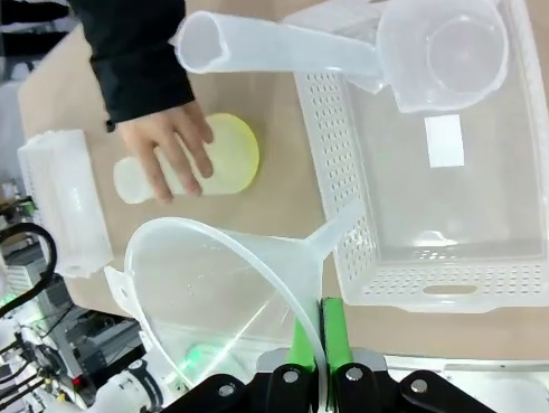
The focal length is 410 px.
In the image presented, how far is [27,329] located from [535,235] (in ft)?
6.571

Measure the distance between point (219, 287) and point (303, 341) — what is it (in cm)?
7.3

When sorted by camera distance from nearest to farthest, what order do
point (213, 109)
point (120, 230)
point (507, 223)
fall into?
1. point (507, 223)
2. point (213, 109)
3. point (120, 230)

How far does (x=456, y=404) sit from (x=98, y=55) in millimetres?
393

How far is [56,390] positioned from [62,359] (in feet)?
1.232

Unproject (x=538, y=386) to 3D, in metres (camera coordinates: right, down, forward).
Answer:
(0.394, 0.270, 0.476)

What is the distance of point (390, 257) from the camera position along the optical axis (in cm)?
44.3

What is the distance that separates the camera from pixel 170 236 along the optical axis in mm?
160

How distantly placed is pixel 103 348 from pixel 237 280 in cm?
203.7

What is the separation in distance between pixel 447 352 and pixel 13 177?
3.684 m

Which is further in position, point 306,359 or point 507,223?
point 507,223

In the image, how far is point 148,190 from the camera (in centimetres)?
39.7

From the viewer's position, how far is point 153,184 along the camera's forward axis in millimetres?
394

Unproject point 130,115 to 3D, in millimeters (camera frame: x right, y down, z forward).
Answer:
(-141, -88, 372)

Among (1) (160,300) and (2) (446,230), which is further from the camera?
(2) (446,230)

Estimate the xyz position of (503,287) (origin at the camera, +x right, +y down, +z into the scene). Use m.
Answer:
(0.209, 0.073, 0.325)

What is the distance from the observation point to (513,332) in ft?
1.233

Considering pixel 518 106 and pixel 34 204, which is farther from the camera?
pixel 34 204

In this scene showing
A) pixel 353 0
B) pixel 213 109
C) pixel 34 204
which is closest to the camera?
pixel 353 0

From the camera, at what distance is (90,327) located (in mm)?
1981

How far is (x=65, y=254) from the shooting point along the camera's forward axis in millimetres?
859

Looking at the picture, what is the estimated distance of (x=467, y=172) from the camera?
36.9 cm

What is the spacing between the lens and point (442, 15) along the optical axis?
0.336m
